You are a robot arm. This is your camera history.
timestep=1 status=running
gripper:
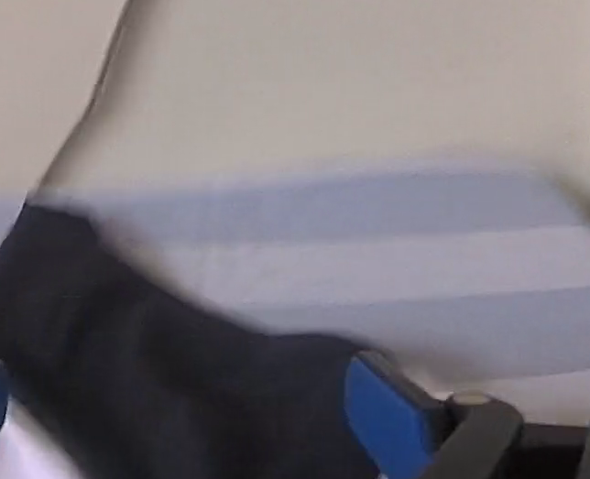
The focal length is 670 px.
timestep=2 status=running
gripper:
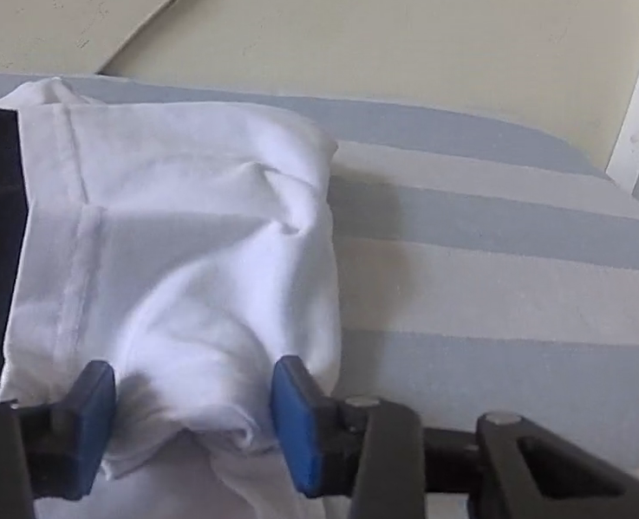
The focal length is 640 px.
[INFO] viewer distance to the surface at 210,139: 21 centimeters
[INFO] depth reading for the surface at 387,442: 9 centimeters
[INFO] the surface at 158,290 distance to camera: 15 centimeters
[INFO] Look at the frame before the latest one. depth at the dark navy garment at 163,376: 29 centimeters
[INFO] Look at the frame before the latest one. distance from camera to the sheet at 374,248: 38 centimeters
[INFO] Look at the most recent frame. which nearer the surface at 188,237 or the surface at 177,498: the surface at 177,498
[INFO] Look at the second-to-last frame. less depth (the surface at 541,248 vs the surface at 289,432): the surface at 289,432
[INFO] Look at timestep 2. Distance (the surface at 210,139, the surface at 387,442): 15 centimeters
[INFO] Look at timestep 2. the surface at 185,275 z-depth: 15 centimeters
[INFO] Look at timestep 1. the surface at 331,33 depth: 41 centimeters
